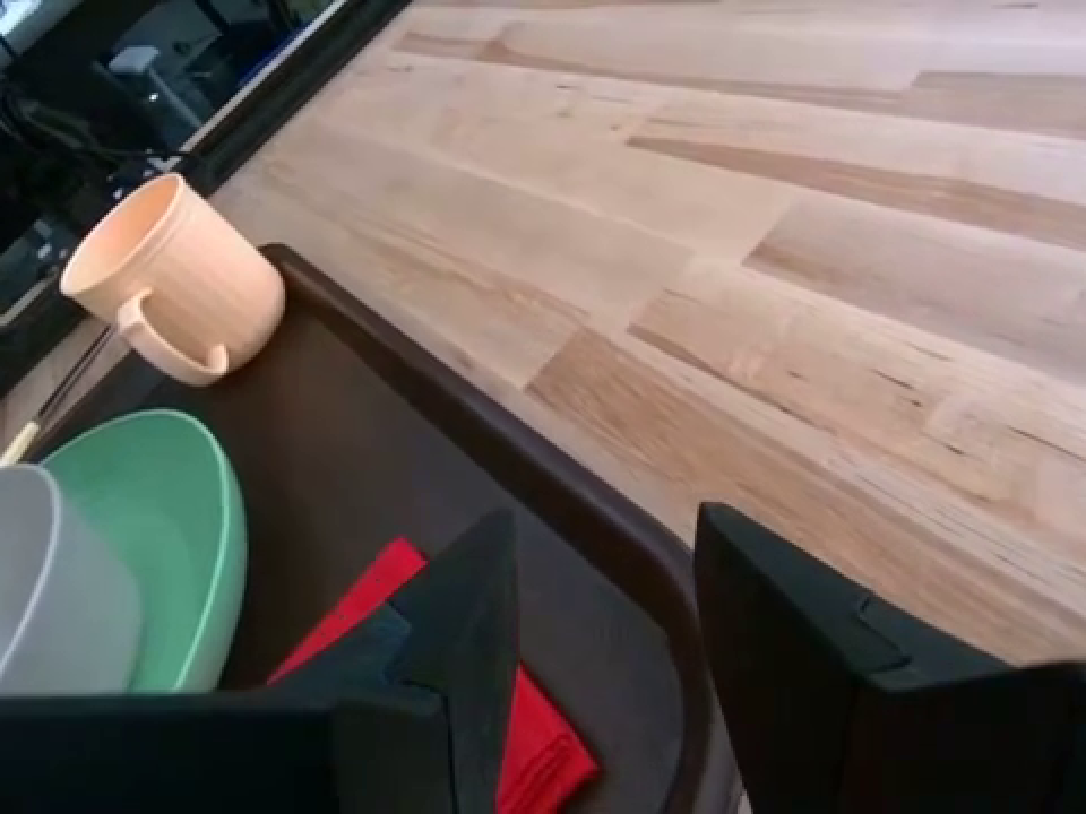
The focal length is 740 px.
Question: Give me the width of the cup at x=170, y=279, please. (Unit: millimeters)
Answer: 117

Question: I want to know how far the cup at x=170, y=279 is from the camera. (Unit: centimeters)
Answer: 37.1

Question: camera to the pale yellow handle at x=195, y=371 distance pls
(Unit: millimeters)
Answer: 386

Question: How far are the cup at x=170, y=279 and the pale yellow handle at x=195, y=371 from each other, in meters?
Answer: 0.049

